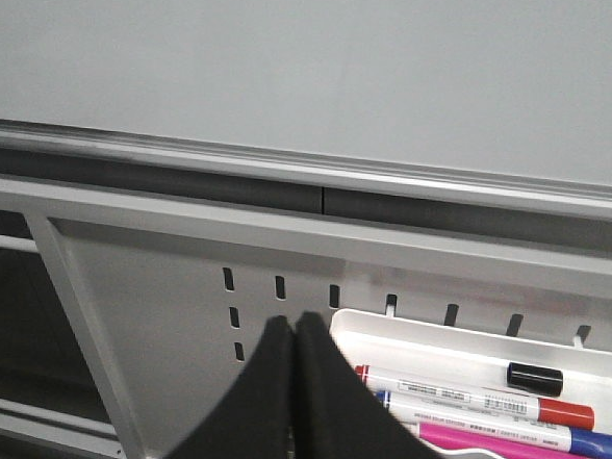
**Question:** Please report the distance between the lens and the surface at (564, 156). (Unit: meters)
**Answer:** 0.253 m

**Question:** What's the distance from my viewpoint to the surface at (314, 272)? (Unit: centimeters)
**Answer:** 35.3 cm

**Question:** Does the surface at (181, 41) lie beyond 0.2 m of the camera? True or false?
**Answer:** true

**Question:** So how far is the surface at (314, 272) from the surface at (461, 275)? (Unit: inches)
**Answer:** 3.8 in

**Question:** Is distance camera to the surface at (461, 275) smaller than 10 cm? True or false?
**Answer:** false

